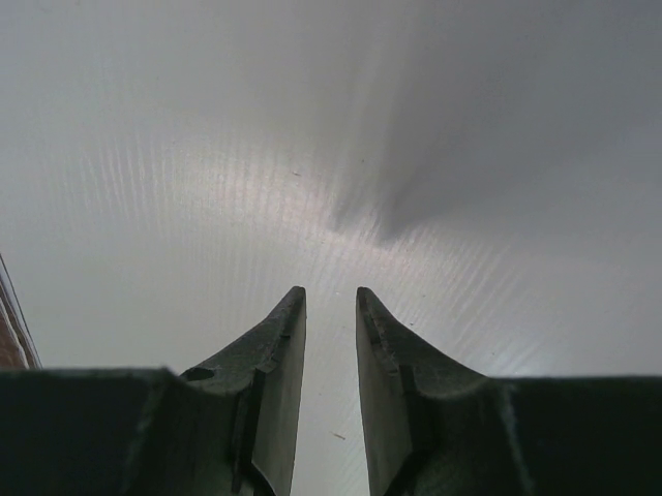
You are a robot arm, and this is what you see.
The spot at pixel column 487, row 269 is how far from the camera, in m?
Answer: It's 0.152 m away.
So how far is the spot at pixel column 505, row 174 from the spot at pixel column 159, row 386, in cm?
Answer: Estimated: 12.4 cm.
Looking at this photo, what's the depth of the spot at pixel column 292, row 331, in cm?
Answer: Estimated at 10.1 cm.
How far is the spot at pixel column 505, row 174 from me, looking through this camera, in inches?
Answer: Looks like 5.1 in.
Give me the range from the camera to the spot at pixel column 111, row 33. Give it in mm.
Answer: That's 138 mm.
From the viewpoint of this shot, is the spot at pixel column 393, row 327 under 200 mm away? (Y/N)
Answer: Y
